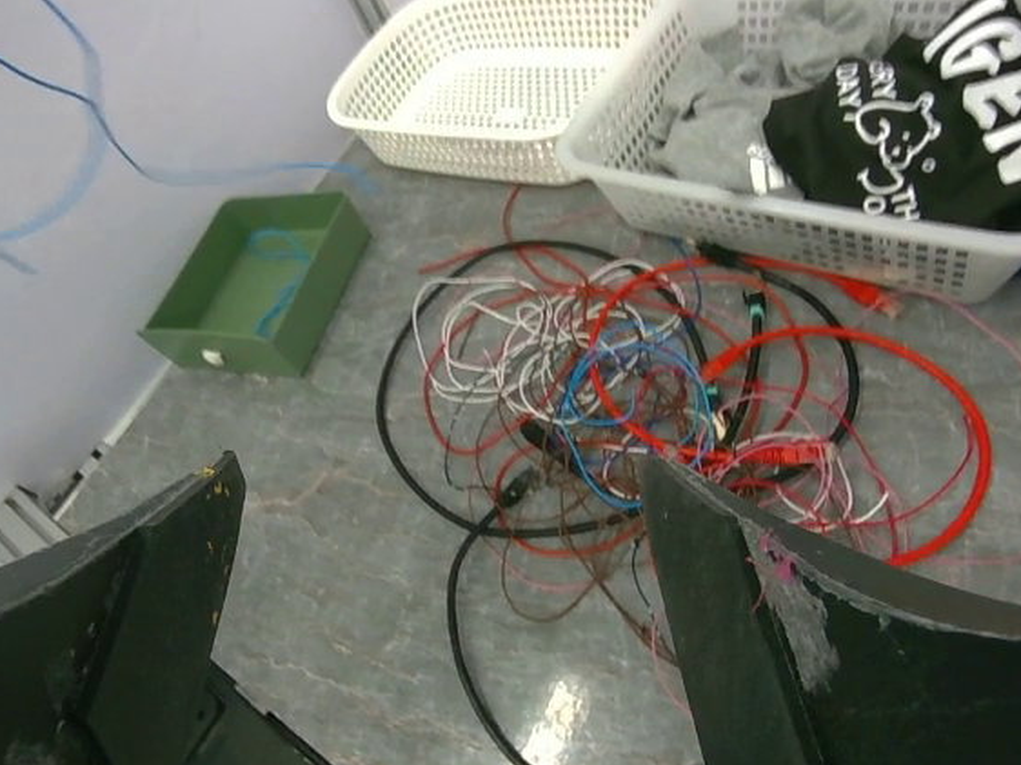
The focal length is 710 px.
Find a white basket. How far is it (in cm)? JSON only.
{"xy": [467, 86], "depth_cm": 85.1}
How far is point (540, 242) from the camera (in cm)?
66.1
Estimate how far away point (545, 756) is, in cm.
43.0
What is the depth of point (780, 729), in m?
0.089
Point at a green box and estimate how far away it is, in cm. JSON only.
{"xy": [229, 284], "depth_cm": 82.2}
